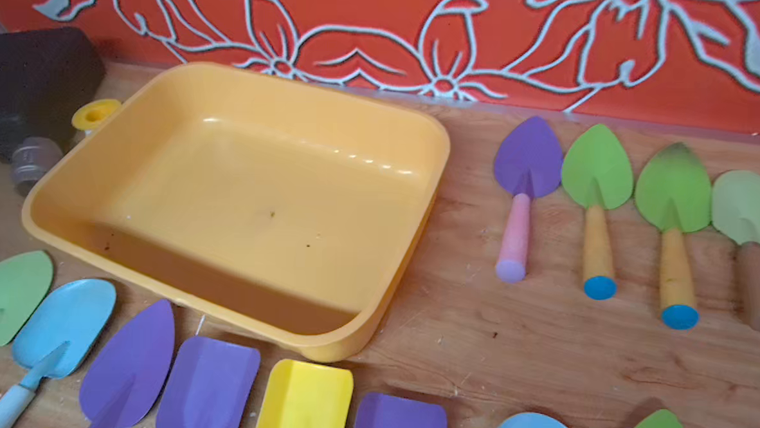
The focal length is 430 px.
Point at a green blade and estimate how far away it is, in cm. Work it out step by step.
Pixel: (597, 172)
Endpoints: (572, 145), (627, 200)
Size in the image = √((627 - 572)² + (200 - 145)²) = 78 px
Real size ≈ 8.0 cm
Distance from the camera = focal length × real size / size in the image = 430 × 8.0 / 78 = 44.1 cm
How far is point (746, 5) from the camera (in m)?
0.42
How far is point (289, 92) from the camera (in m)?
0.49
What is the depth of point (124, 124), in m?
0.47
